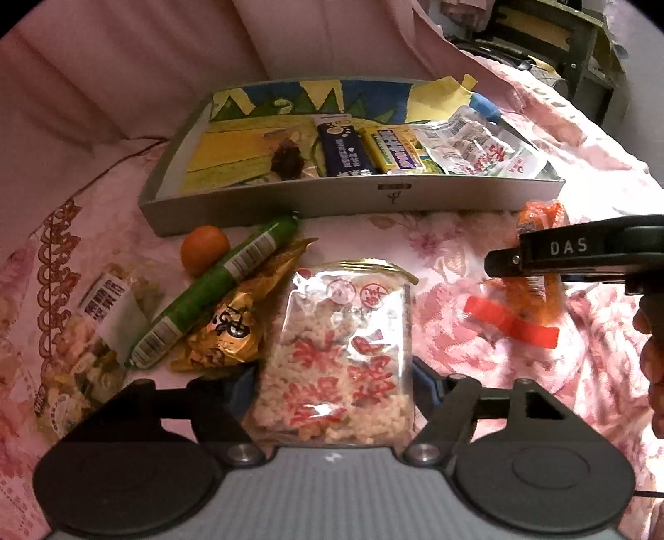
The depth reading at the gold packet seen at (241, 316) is 15.4 centimetres.
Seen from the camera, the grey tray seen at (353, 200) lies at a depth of 20.6 centimetres.
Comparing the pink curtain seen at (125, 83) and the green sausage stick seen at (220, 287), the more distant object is the pink curtain.
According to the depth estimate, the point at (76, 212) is 22.1 centimetres from the camera.
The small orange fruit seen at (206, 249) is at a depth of 17.5 centimetres.
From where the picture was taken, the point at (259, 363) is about 13.2 centimetres away.
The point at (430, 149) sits 26.9 centimetres from the camera.
